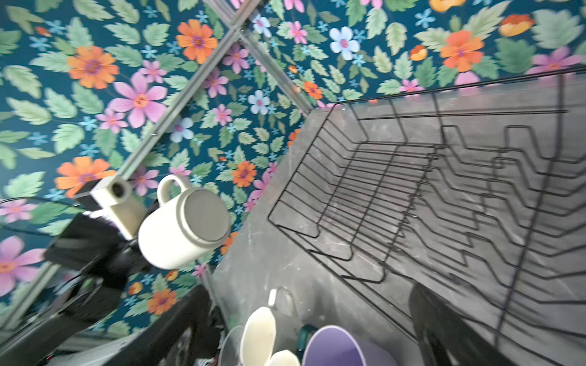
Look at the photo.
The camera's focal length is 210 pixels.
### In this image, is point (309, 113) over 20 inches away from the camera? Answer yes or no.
Yes

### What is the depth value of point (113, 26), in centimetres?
About 56.3 centimetres.

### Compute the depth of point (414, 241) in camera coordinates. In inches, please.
14.0 inches or so.

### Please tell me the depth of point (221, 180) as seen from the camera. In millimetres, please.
About 790 millimetres.

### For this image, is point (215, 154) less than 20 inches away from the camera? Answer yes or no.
No

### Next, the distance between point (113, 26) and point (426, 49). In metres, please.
I get 0.802 metres.

